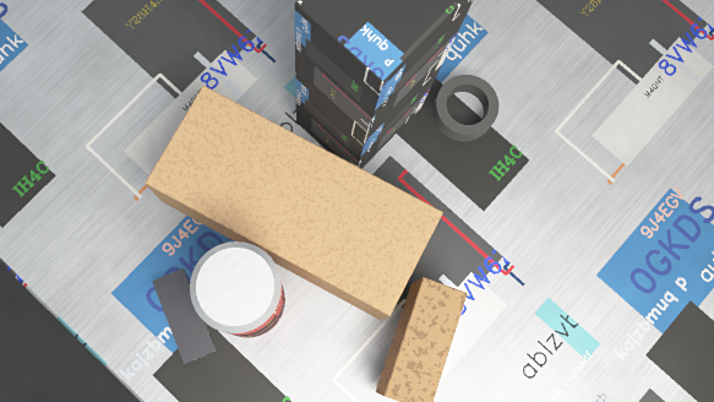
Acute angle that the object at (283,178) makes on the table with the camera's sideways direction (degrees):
28
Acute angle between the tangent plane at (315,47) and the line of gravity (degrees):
0
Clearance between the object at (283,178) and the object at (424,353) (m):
0.008
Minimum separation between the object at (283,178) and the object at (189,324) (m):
0.035
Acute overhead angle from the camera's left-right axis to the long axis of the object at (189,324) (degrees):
66
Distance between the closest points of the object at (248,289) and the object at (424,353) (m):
0.081
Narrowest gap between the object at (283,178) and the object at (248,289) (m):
0.007
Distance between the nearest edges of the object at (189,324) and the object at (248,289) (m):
0.008
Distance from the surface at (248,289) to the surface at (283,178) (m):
0.103
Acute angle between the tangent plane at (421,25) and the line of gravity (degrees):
90
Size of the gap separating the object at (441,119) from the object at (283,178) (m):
0.070
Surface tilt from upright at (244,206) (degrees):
90
